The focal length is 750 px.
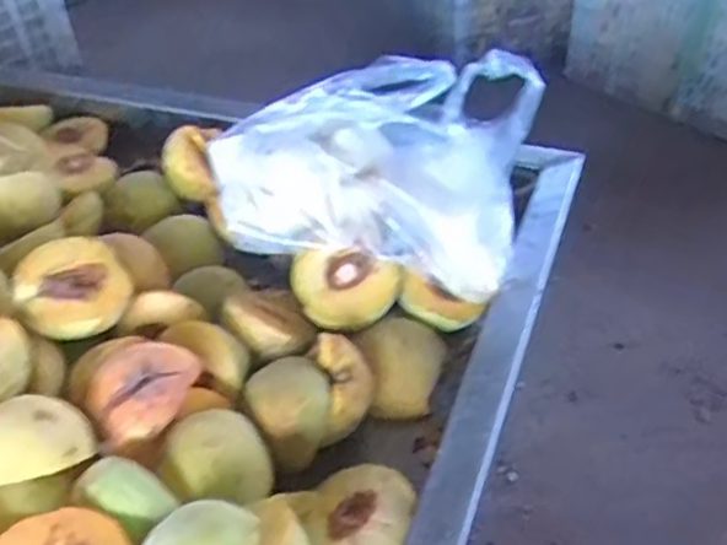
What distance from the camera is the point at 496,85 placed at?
506mm

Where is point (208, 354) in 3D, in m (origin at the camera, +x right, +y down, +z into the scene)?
(-0.092, 0.048, 0.444)

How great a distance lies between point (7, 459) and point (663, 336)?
718 mm

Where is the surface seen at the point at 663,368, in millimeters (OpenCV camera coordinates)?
(349, 112, 873)

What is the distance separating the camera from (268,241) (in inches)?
19.48

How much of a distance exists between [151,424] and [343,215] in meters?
0.177

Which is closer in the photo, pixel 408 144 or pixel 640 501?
pixel 408 144

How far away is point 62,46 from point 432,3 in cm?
82.6

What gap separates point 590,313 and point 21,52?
4.351ft

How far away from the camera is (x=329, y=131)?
499mm

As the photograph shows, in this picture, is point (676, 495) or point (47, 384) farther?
point (676, 495)

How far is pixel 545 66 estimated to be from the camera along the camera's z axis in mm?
1420

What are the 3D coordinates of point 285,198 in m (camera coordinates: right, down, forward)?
(-0.050, -0.047, 0.478)

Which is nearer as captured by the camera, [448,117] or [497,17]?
[448,117]

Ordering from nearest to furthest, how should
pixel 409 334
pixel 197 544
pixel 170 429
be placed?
pixel 197 544 < pixel 170 429 < pixel 409 334

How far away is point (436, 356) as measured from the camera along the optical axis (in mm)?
464

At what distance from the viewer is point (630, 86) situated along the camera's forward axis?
116.6 cm

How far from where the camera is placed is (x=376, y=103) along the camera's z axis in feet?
1.590

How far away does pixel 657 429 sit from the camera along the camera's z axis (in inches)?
33.21

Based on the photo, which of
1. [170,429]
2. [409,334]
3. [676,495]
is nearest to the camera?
[170,429]

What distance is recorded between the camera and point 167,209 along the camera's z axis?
59.4 centimetres

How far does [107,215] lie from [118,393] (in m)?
0.236

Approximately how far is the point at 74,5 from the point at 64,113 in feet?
5.677
